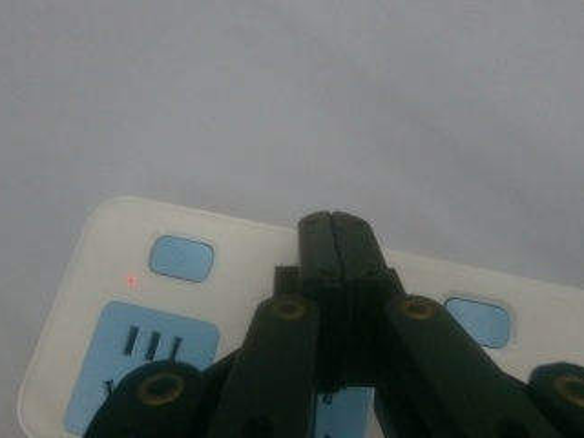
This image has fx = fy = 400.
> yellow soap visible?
No
> Point to the white power strip.
x=568, y=316
